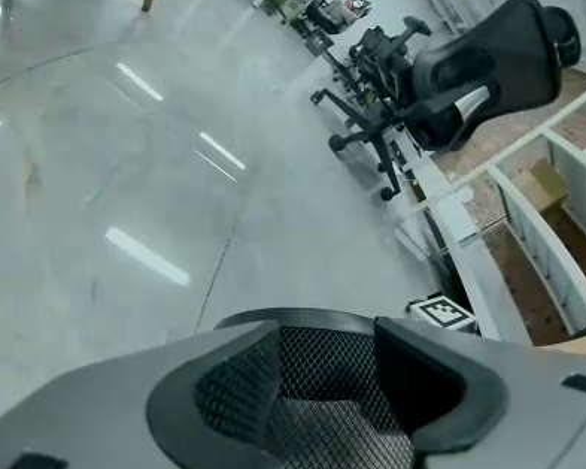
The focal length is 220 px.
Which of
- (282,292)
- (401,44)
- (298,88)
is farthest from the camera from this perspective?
(298,88)

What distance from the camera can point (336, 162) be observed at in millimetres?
792

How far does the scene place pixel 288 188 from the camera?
1.608 ft

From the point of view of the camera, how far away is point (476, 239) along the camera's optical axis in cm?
136.4

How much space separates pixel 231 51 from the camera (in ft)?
2.127

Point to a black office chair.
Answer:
(497, 50)

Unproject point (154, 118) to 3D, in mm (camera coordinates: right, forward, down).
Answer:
(-230, 316, -180)

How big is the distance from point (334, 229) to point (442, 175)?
214.6 centimetres

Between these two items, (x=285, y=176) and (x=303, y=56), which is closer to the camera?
(x=285, y=176)

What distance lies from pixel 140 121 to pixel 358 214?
24.13 inches

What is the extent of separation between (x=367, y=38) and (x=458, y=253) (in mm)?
4543

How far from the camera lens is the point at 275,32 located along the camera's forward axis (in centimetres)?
143.1

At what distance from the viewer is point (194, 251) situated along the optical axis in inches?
11.00

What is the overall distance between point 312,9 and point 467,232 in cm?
383.0

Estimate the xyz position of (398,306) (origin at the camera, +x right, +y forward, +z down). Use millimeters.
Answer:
(298, 587, 214)

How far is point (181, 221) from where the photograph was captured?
284 mm

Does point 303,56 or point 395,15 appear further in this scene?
point 395,15

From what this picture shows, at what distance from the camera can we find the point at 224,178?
0.371 metres
